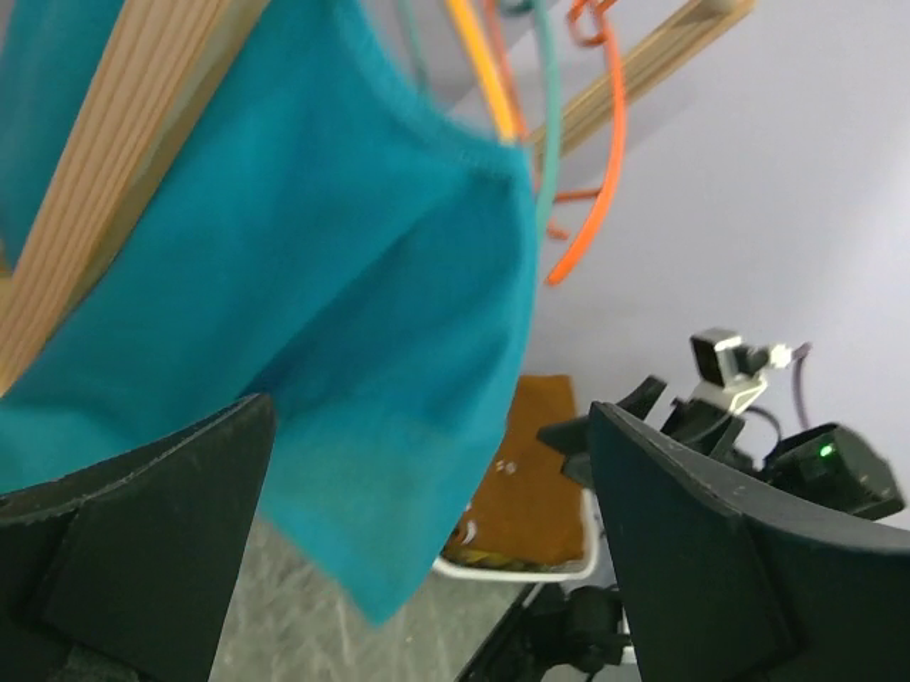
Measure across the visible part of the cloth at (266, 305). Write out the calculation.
Physical size ≈ 21.9 cm
Endpoints: (140, 220), (490, 457)
Size in pixels = √((490 − 140)² + (457 − 220)²) = 423 px
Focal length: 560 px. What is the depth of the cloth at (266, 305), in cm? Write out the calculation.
Depth = focal length × physical size ÷ size in pixels = 560 × 21.9 ÷ 423 = 29.0 cm
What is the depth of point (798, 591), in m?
0.059
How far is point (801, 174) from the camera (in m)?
0.692
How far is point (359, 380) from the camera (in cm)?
29.9
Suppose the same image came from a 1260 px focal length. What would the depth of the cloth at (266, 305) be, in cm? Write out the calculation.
Depth = focal length × physical size ÷ size in pixels = 1260 × 21.9 ÷ 423 = 65.2 cm
